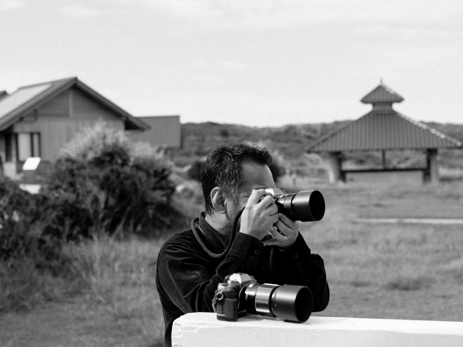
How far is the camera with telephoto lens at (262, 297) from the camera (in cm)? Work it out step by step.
Edge pixels: (213, 298), (313, 300)
Real span ~ 26.4 cm
Span in the image = sqrt((313 - 213)**2 + (300 - 298)**2) = 100 px
Focal length ~ 640 px
Depth = focal length * real span / span in the image = 640 * 26.4 / 100 = 169.0 cm
